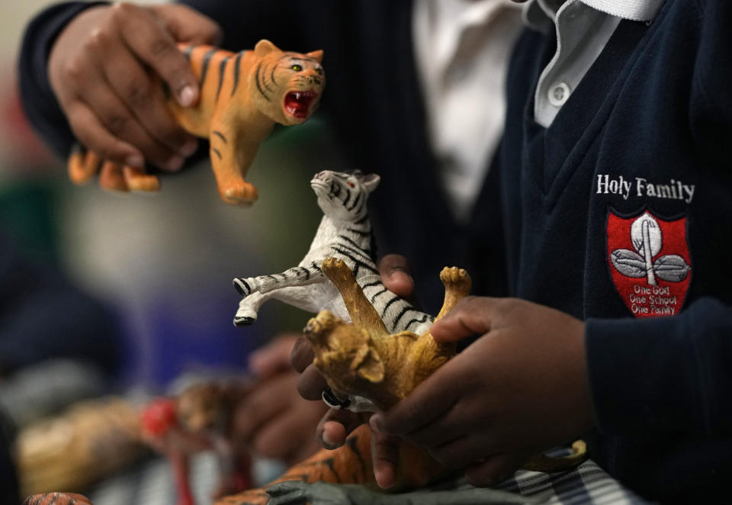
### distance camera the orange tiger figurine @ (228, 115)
24.5 inches

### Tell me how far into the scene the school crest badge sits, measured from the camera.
24.0 inches

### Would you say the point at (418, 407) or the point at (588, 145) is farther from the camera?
The point at (588, 145)

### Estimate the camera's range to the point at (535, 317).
21.0 inches

